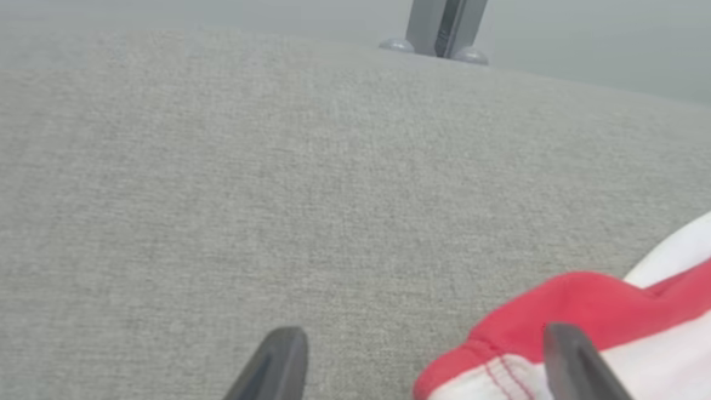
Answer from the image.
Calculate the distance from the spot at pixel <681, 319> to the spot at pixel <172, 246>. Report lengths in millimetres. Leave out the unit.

141

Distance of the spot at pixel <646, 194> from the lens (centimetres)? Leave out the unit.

23.6

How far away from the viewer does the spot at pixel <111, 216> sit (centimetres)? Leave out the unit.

17.9

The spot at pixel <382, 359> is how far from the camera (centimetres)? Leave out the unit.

15.2

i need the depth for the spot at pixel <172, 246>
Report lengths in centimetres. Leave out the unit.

17.3

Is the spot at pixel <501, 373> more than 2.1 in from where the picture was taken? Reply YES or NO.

YES

